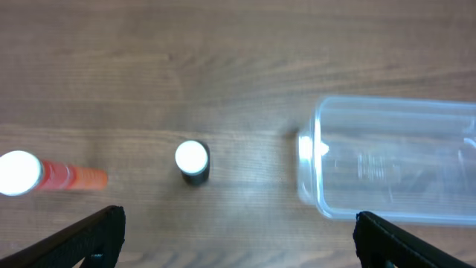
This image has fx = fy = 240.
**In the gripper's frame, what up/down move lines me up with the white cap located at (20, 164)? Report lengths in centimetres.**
For the arm to point straight at the white cap located at (20, 164), its up/down shift in the gripper's frame is 3.5 centimetres down.

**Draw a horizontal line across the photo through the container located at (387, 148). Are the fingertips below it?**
Yes.

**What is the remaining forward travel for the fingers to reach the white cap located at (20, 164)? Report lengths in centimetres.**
Approx. 9.2 centimetres.

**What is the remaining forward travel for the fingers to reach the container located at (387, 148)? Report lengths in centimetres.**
Approx. 24.5 centimetres.

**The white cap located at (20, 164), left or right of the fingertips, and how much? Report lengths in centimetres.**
Something like 17.7 centimetres to the left.

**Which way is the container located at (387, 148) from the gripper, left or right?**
right

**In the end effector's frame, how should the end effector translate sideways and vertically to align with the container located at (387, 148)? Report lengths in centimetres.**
Move 22.5 centimetres to the right and 10.6 centimetres down.

